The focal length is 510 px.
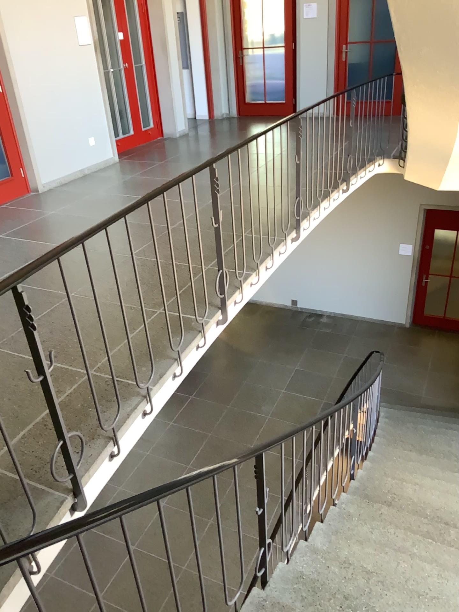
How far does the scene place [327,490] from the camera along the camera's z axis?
137 inches

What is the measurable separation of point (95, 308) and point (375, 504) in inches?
114

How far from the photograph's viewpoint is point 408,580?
112 inches

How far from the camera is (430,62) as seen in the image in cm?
280

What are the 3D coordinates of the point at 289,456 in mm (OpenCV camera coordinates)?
(314, 811, 2621)

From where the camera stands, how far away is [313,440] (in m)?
3.08

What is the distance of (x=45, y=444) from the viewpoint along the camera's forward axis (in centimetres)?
212

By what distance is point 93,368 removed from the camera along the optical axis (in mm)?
2463

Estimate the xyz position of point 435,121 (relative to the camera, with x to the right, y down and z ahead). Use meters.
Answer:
(1.48, -1.27, 3.63)

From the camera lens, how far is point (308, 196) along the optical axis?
4.48m

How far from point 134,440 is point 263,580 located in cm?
100

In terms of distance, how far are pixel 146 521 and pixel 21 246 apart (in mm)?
3179

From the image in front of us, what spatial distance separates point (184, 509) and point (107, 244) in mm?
1093

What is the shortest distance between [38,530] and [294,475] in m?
1.47

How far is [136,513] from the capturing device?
166 centimetres

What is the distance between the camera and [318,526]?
10.6 ft

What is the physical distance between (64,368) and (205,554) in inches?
42.1

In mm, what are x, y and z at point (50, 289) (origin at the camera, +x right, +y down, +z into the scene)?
(-1132, -64, 3229)
